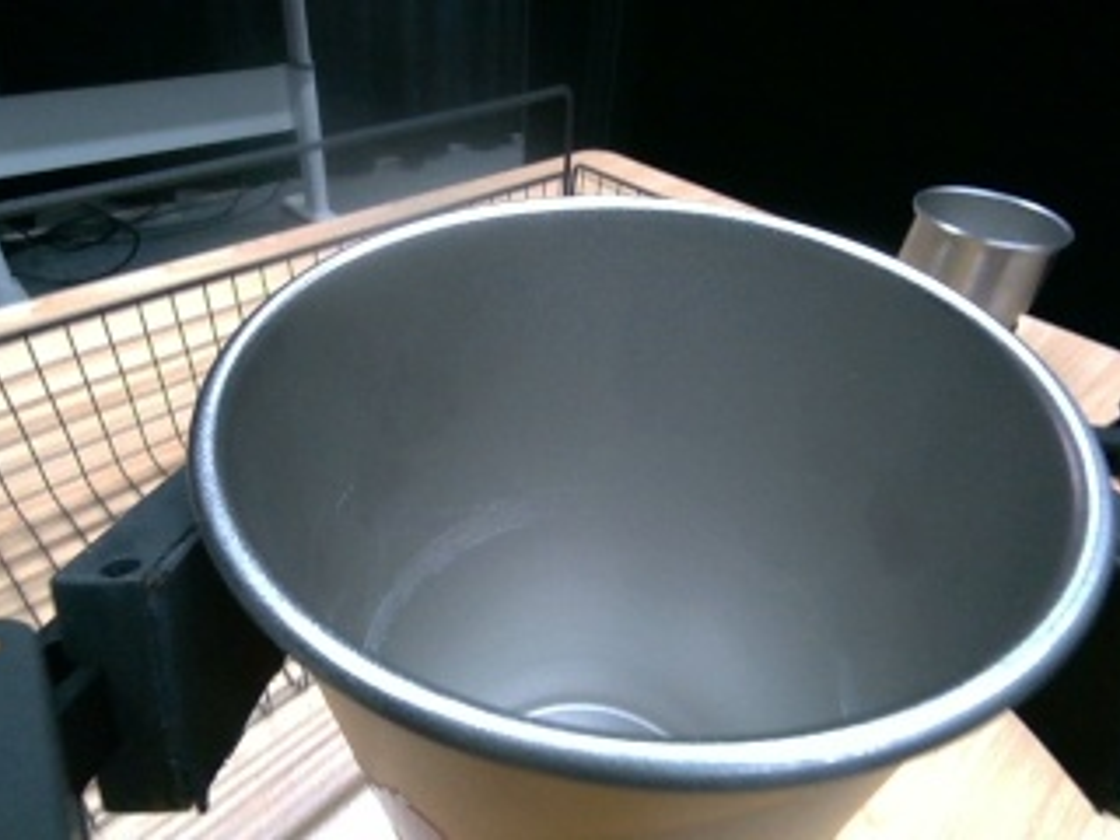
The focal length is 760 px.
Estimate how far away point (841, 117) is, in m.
1.187
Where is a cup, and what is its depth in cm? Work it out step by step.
Pixel: (971, 243)
Edges: (915, 196), (1042, 278)
Span in the image = sqrt((1042 - 915)^2 + (278 - 196)^2) = 151 px
True span ≈ 7.9 cm
Distance = focal length * true span / span in the image = 760 * 7.9 / 151 = 39.8 cm
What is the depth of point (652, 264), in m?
0.105
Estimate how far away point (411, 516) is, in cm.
11.0
